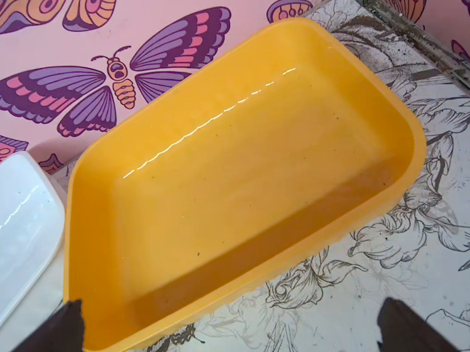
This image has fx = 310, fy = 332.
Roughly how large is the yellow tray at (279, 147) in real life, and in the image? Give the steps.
Real span ≈ 34.9 cm
Edges: (65, 272), (384, 85)
Span in the image = √((384 − 65)² + (272 − 85)²) = 370 px
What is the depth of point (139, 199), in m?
0.415
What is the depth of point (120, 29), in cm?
44.9
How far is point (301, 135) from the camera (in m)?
0.362
